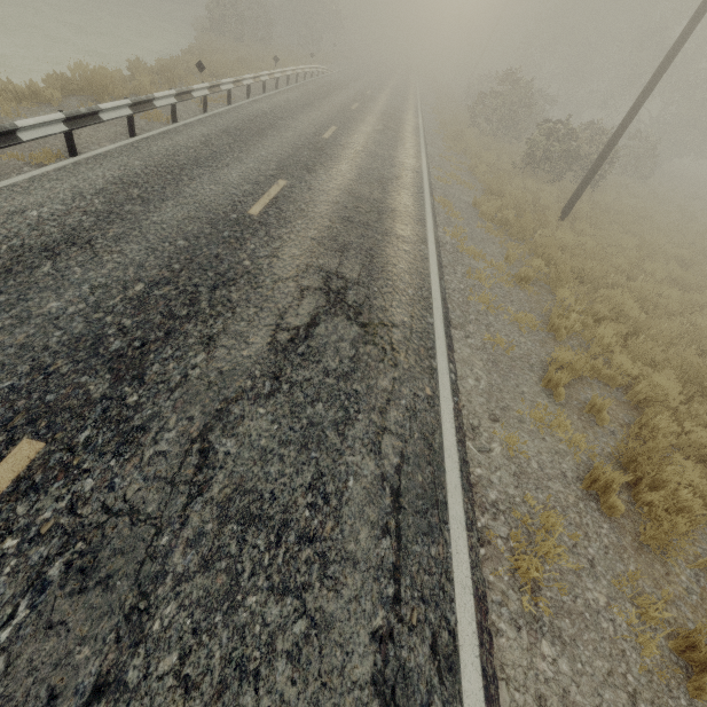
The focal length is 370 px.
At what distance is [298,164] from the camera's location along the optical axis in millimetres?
9630

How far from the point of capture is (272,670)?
7.52ft

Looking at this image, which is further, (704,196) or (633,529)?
(704,196)

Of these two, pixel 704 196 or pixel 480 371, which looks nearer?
pixel 480 371

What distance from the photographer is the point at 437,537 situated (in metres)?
3.25

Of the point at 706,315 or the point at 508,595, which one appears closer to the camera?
the point at 508,595

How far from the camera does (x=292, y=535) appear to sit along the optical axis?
290cm

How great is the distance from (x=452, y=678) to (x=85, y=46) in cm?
2653

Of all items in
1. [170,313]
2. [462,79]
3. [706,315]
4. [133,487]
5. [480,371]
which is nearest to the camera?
[133,487]

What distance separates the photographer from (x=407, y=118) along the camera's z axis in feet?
67.2

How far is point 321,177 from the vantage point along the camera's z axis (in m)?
9.36

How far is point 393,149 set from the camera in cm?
1390

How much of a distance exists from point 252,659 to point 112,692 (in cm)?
76

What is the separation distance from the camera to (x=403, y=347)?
512 cm

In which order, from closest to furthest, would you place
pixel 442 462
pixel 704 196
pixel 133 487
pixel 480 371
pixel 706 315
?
1. pixel 133 487
2. pixel 442 462
3. pixel 480 371
4. pixel 706 315
5. pixel 704 196

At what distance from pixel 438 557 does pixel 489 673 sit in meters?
0.79

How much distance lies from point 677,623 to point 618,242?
12.3 meters

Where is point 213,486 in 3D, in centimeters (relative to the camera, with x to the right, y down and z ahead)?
(-115, 109, 300)

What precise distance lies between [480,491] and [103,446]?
3586 millimetres

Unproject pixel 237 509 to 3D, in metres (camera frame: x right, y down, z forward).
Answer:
(-0.93, 1.25, 2.93)

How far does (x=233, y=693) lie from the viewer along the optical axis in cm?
217

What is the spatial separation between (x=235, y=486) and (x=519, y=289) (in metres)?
7.11
